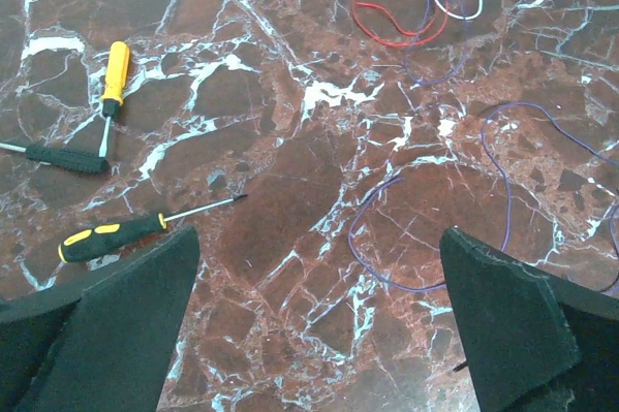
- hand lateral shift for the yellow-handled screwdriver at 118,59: 19.7cm to the left
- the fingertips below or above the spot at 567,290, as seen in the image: above
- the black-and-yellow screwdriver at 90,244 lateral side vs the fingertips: left
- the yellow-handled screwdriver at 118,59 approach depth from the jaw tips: 27.3cm
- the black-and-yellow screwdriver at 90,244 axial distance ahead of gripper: 8.9cm
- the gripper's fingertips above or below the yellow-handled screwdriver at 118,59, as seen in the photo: below
